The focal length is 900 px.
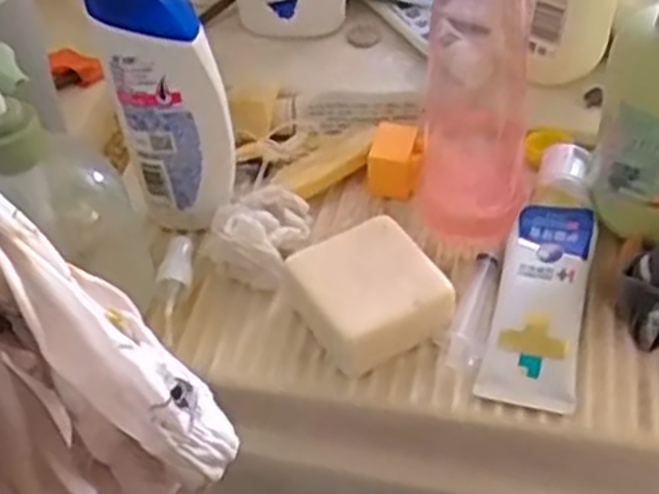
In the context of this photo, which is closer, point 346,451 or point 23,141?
point 23,141

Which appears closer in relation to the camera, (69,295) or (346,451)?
(69,295)

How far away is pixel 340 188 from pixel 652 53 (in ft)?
0.657

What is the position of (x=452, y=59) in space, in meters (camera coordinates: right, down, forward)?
(0.079, -0.119, 0.576)

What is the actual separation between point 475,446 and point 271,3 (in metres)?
0.329

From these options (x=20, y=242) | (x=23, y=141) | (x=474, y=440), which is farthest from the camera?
(x=474, y=440)

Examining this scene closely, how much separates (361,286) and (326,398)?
60 mm

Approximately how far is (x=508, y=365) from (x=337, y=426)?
3.65 inches

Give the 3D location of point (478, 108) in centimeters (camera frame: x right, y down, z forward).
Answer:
(9.3, -8.6, 56.3)

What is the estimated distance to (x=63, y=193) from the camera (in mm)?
446

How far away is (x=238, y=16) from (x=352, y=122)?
0.413 feet

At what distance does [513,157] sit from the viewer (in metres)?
0.540

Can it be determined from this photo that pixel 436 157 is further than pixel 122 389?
Yes

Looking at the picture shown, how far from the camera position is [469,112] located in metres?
0.558

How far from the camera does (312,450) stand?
0.480m

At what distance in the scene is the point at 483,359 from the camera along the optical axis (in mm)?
457

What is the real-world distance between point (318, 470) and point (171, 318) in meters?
0.114

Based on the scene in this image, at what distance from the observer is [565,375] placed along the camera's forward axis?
17.63 inches

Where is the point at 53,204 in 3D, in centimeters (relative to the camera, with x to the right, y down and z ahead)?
(-13.9, -2.1, 45.3)

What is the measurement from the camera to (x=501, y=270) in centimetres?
49.6

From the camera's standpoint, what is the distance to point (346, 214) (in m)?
0.546

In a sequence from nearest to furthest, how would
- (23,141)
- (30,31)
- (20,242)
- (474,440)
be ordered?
(20,242), (23,141), (474,440), (30,31)

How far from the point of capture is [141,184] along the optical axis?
534 mm
